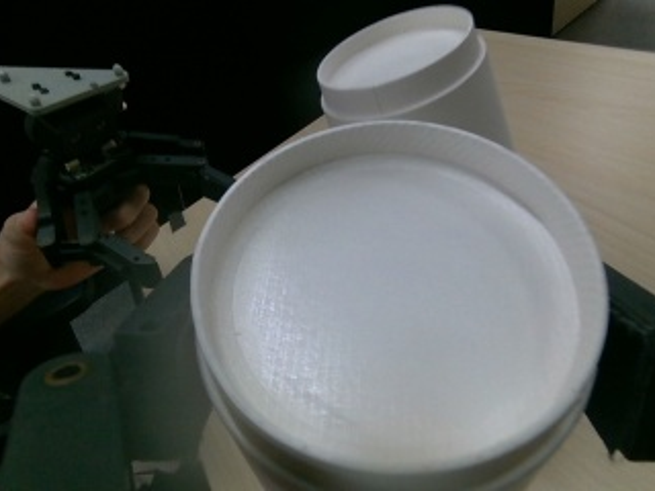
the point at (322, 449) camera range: 6cm
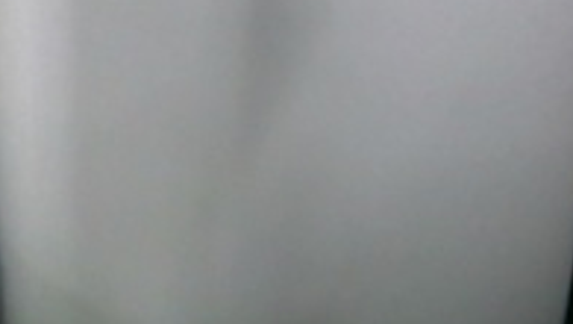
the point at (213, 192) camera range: 5cm
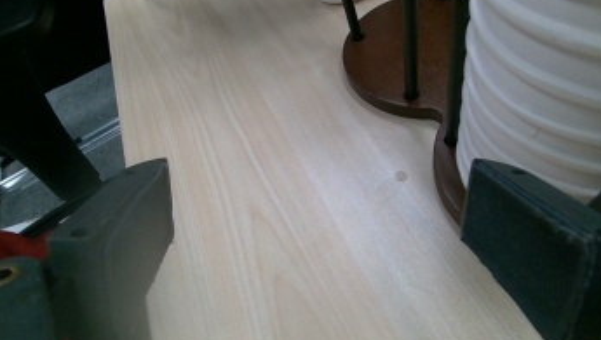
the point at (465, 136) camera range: 16cm
